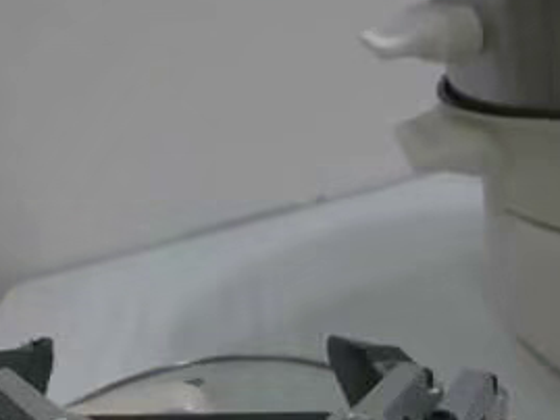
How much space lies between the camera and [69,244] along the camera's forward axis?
0.742 metres

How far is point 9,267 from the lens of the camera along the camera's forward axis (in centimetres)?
74.7

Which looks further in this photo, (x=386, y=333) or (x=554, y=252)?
(x=386, y=333)

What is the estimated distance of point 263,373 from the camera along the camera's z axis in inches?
17.71

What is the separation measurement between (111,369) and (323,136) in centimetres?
33.7

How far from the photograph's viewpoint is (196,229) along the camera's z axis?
0.744 meters

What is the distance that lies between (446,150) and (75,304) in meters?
0.410

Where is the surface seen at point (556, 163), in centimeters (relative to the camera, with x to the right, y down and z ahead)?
(11.9, -2.1, 32.6)

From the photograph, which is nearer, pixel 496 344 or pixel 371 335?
pixel 496 344

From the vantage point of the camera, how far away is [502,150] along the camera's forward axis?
0.351 meters

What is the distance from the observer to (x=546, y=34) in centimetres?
30.1

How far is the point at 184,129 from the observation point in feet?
2.331

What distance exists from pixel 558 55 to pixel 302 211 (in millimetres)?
445

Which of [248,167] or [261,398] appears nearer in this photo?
[261,398]

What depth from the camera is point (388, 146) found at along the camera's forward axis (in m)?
0.728

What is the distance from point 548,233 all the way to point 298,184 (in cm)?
40.1

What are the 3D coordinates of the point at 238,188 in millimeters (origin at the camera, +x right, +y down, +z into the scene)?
(-47, -23, 733)

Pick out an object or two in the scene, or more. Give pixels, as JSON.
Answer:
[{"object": "cover", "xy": [155, 389]}]
